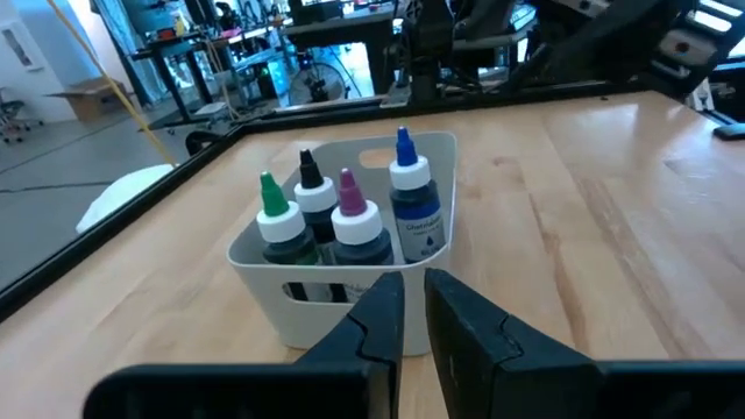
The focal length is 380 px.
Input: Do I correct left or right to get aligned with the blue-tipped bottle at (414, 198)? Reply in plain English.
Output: Hmm, right.
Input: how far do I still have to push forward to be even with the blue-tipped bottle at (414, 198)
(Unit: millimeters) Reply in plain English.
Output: It's 154 mm.
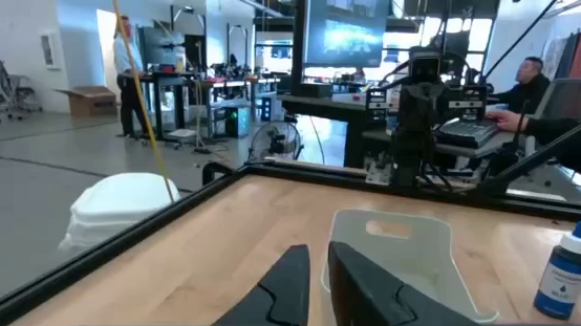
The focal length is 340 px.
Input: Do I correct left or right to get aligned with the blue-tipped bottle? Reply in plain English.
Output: Hmm, right.
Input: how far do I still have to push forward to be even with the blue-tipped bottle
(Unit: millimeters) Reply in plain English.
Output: It's 213 mm.
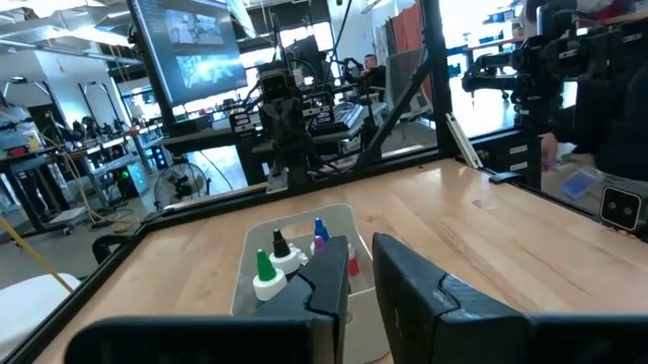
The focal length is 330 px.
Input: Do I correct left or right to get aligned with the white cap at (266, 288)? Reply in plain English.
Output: Hmm, left.
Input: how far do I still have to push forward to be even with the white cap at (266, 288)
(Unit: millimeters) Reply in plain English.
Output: It's 129 mm.
